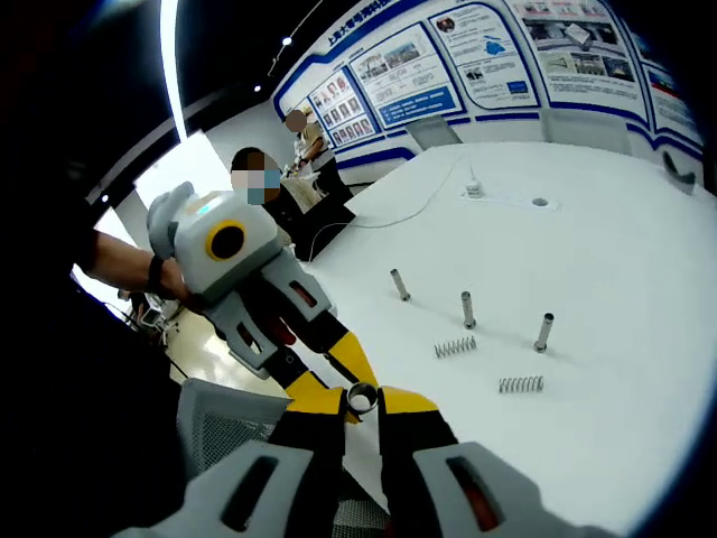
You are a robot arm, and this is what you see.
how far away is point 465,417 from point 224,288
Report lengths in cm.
My estimate is 25.6 centimetres.

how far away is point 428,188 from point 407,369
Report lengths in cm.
My estimate is 57.6 centimetres.

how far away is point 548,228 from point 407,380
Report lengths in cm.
My estimate is 37.5 centimetres.

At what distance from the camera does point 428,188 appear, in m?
I'd estimate 0.677 metres.

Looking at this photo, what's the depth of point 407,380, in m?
I'd say 0.269 metres.

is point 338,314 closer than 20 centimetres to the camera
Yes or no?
no

